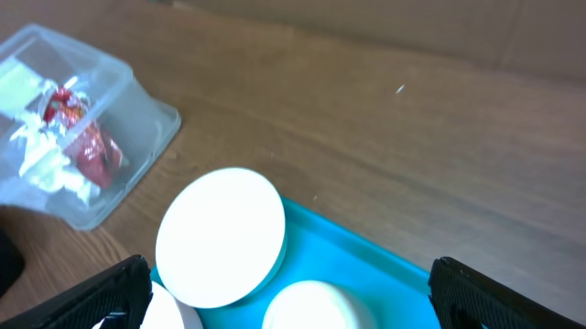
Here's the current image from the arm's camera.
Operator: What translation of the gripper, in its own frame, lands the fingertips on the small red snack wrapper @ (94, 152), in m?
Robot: 0.209 m to the left; 0.048 m down; 0.215 m forward
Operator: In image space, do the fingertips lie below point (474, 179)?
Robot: Yes
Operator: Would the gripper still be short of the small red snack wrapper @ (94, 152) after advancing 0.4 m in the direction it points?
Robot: No
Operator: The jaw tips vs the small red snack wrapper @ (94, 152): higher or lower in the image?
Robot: Lower
